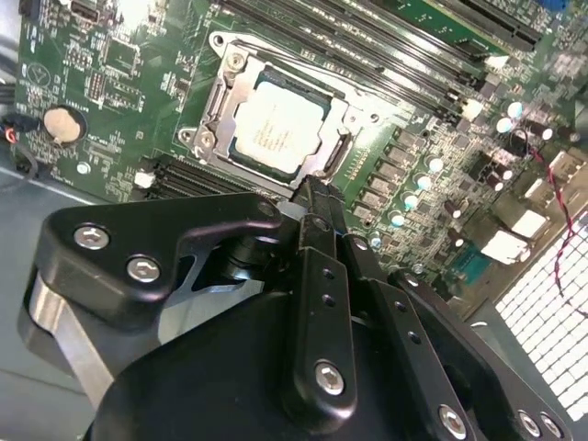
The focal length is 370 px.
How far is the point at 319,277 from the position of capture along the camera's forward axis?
0.088m

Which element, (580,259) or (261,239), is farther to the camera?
(580,259)

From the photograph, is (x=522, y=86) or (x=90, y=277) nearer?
(x=90, y=277)

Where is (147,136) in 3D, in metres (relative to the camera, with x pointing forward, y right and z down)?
(0.214, -0.085, -0.049)

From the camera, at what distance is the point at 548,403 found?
0.565ft

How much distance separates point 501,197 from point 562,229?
37 mm

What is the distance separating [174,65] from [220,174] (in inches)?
2.58

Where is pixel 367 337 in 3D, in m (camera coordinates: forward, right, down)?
(0.087, 0.018, 0.028)

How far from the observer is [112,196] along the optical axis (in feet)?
0.765

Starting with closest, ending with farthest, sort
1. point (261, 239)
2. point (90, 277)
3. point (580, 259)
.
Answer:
1. point (90, 277)
2. point (261, 239)
3. point (580, 259)

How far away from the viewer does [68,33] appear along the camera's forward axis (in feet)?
0.620

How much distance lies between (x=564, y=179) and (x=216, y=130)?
0.201 meters

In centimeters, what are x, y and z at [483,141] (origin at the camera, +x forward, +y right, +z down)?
(21.2, 11.2, -4.6)

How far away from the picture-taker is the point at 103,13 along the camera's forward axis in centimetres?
18.2

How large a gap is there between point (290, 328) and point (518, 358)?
0.592 ft

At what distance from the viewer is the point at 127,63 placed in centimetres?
19.5

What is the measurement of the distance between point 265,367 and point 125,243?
0.120ft

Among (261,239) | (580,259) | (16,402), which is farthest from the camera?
(580,259)

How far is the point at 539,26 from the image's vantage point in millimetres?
184

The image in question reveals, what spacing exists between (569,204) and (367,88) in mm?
129

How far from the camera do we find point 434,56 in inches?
7.44

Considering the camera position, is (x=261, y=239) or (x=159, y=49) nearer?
(x=261, y=239)

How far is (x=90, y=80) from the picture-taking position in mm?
200
